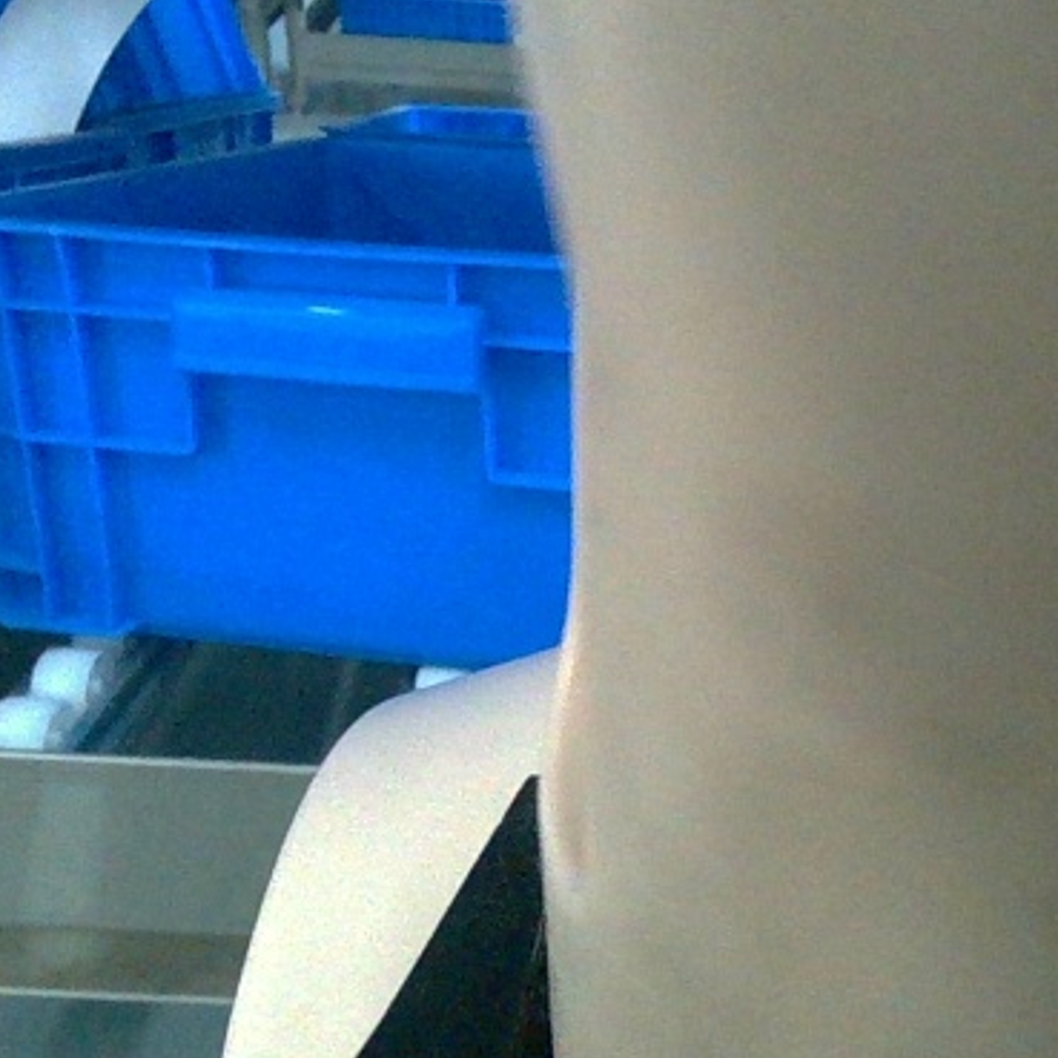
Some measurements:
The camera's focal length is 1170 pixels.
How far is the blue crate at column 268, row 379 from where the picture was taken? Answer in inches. That's 15.2 inches.
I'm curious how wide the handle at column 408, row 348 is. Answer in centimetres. Somewhere near 2.6 centimetres.
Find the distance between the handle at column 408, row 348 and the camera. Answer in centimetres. It's roughly 35.4 centimetres from the lens.
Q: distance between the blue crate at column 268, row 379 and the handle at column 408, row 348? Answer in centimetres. About 6.1 centimetres apart.
